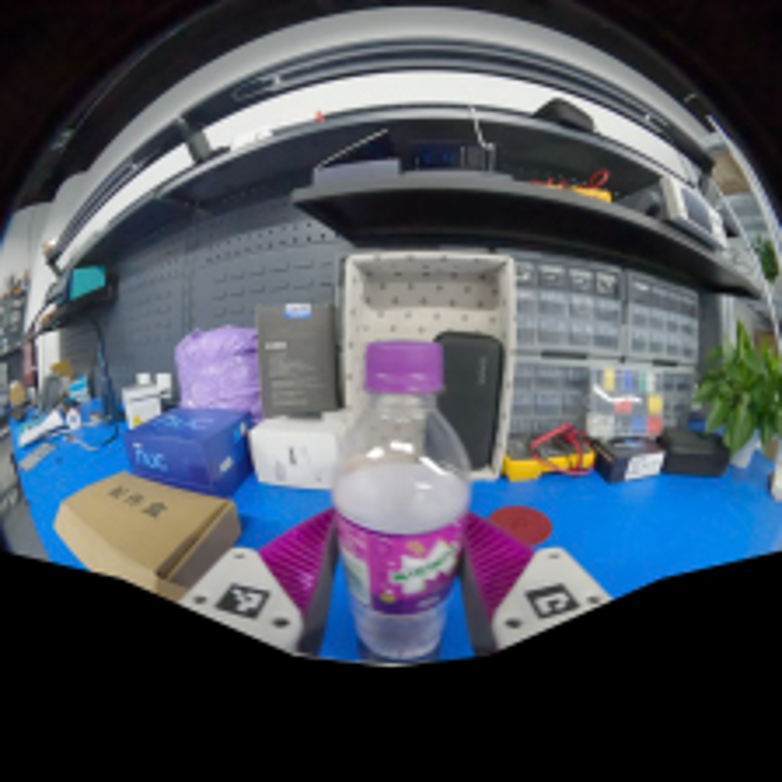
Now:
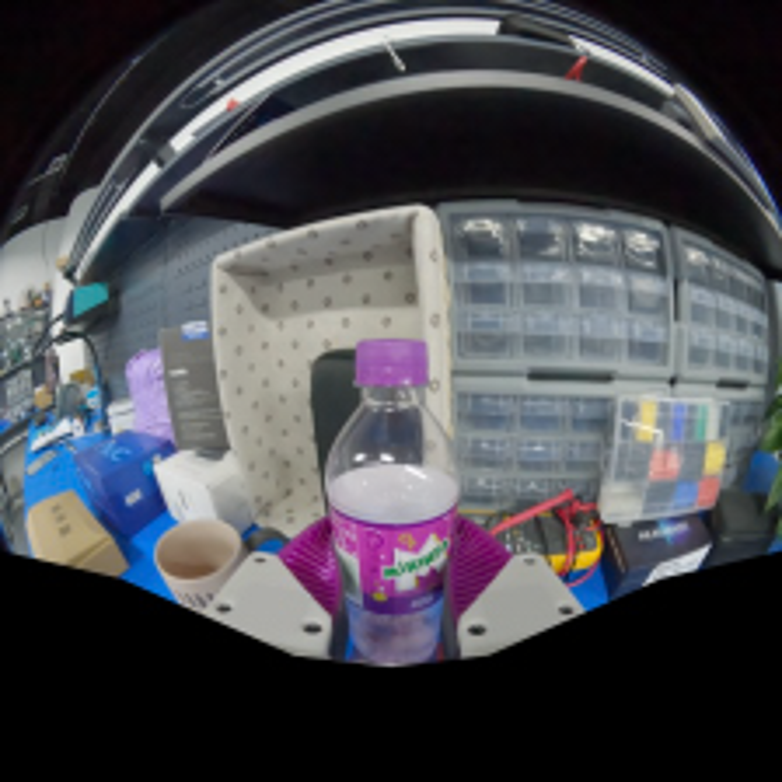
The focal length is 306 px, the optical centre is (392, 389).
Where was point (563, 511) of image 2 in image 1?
[568, 435]
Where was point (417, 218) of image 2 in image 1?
[507, 264]
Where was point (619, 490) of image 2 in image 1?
[598, 421]
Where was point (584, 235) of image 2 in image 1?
[574, 275]
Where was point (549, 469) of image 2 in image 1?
[553, 413]
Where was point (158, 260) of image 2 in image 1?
[178, 247]
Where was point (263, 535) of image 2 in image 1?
hidden
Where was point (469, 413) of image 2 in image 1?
hidden
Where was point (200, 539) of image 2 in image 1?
hidden
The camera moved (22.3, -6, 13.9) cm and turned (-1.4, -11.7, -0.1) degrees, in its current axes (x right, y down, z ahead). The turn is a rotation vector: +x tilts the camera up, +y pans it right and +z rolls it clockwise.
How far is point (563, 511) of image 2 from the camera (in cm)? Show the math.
Match in image 1: (568, 435)
Lens distortion: too large to triangulate
Depth by eye ≈ 27.8 cm
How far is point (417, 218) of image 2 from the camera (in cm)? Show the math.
Match in image 1: (507, 264)
Lens distortion: too large to triangulate
Depth by eye ≈ 20.7 cm
